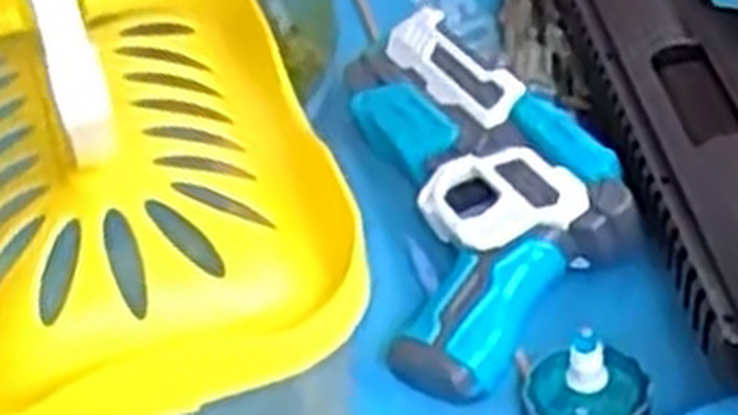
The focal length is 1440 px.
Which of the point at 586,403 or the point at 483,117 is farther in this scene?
the point at 483,117

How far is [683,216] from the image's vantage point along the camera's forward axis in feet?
1.482

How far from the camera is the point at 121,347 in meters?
0.353

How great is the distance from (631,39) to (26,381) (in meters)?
0.274

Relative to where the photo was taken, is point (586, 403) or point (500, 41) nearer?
point (586, 403)

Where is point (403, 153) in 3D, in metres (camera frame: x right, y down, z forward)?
(0.013, -0.020, 0.533)

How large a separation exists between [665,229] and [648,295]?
2.8 centimetres

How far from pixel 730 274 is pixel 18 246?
0.203m

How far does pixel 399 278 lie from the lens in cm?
51.4

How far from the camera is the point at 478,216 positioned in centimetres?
49.2

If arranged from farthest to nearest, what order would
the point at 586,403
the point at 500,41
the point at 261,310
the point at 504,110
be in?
the point at 500,41 > the point at 504,110 > the point at 586,403 > the point at 261,310

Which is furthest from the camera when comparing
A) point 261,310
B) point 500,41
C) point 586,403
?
point 500,41

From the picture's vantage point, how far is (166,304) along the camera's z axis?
363 mm

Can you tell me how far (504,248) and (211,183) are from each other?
4.87 inches

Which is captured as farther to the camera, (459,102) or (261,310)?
(459,102)

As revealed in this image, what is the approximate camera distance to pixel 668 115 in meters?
0.493

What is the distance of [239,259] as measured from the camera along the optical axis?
37.0 cm

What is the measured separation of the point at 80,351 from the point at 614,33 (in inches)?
10.43

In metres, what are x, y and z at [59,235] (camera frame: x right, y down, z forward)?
(-0.078, 0.007, 0.371)

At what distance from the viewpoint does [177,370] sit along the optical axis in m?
0.351

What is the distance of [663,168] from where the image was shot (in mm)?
472

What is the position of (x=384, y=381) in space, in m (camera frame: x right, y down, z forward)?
(0.005, 0.058, 0.478)

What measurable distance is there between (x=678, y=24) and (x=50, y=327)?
0.274 metres
